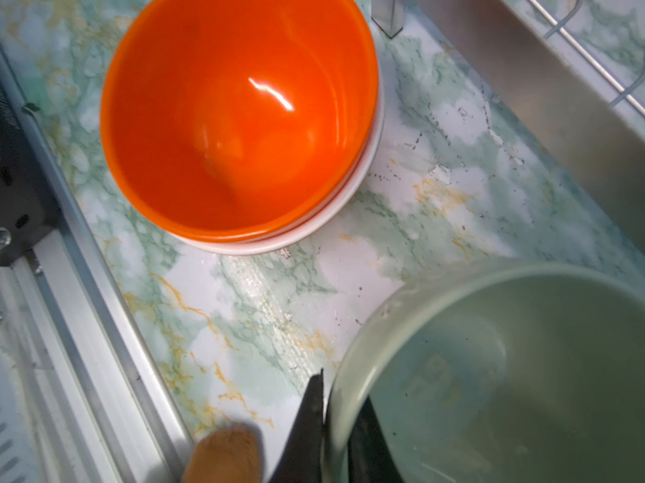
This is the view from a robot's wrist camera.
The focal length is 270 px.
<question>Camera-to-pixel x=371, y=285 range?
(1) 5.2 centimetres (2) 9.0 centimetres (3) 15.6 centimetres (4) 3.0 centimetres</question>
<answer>(3) 15.6 centimetres</answer>
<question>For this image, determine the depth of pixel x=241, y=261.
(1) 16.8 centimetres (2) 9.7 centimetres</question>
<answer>(1) 16.8 centimetres</answer>
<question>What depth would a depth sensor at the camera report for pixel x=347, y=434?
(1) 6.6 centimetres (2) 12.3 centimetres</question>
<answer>(1) 6.6 centimetres</answer>
